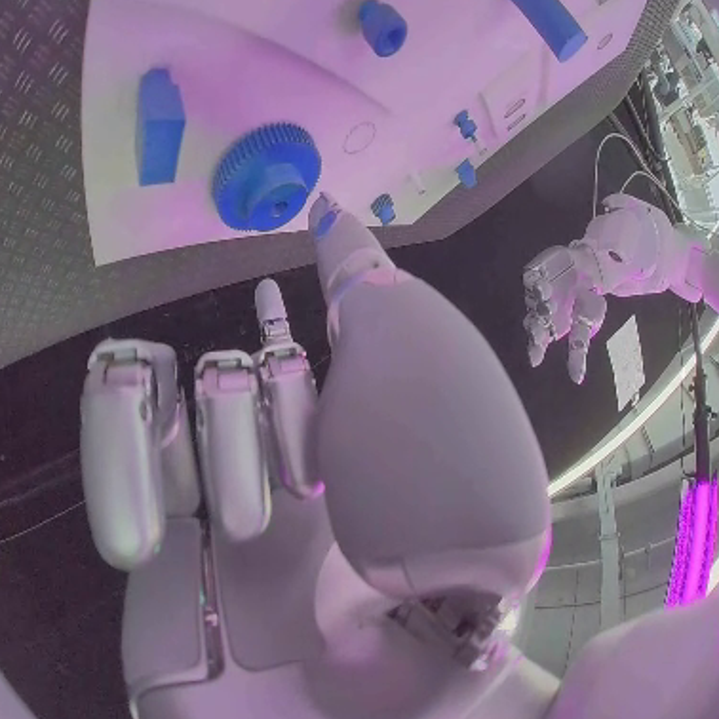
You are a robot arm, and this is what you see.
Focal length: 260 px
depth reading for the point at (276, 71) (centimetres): 6.9
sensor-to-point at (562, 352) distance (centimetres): 91.5
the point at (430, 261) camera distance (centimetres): 97.8
